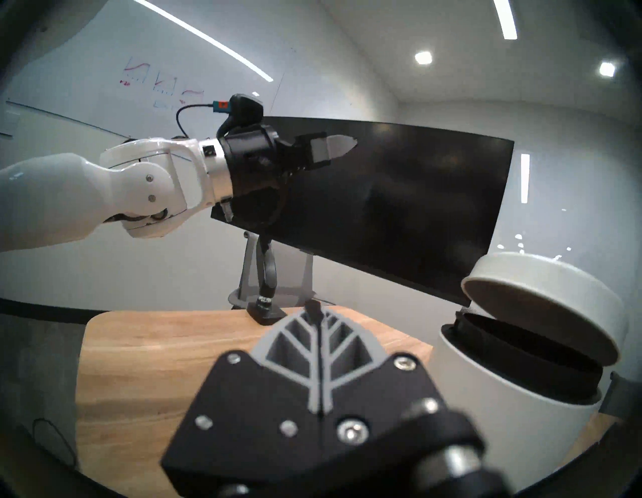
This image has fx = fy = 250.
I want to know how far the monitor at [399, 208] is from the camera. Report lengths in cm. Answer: The camera is 54.5 cm from the monitor at [399, 208].
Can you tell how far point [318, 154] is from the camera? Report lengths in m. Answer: About 0.274 m from the camera.
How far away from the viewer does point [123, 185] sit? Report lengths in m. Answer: I'd say 0.205 m.
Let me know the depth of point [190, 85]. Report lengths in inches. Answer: Approximately 57.0 in.
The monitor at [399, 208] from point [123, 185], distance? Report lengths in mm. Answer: My estimate is 502 mm.
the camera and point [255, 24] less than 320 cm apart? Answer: yes
